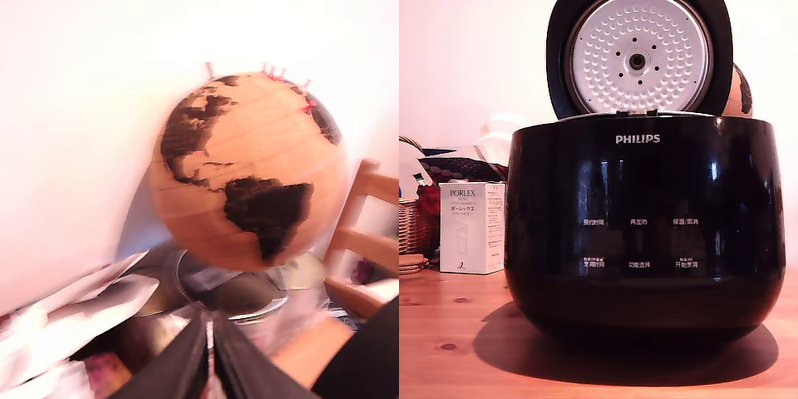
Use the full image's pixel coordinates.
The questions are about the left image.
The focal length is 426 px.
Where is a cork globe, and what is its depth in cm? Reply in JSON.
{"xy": [250, 169], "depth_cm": 43.5}
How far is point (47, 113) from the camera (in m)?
0.476
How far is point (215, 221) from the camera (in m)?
0.466
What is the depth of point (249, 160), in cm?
43.4
